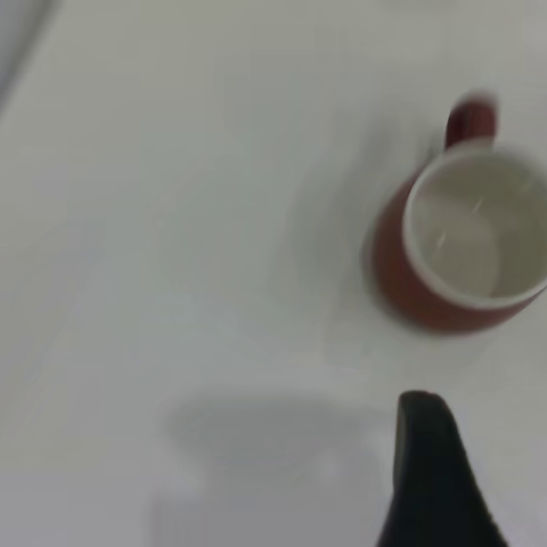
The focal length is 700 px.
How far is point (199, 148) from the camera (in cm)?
47.0
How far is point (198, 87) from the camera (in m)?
0.478
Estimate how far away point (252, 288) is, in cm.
45.0
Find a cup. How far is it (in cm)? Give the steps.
Pixel: (470, 244)
Edges: (415, 321), (528, 157)
Size in the image = √((528 - 415)² + (321 - 157)²) = 199 px
Actual size ≈ 10.9 cm
Depth = focal length · actual size / size in the image = 700 · 10.9 / 199 = 38.3 cm
